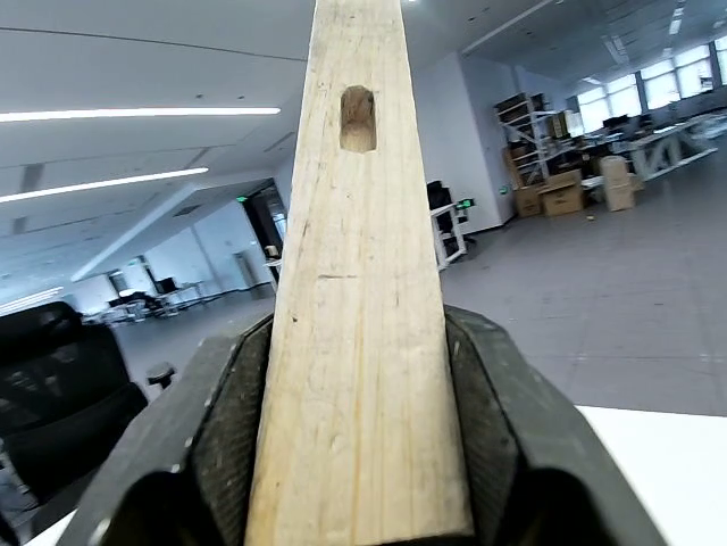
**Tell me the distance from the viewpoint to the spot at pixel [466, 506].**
approximately 6.5 cm

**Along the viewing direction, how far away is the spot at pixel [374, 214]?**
approximately 9.2 cm

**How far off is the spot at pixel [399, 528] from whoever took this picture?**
approximately 6.5 cm

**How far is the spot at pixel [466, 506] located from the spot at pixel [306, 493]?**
approximately 3.1 cm

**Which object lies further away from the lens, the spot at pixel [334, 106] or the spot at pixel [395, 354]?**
the spot at pixel [334, 106]

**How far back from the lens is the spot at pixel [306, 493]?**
approximately 6.9 cm

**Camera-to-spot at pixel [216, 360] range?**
approximately 6.7 cm

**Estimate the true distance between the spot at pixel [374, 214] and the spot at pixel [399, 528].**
approximately 7.1 cm

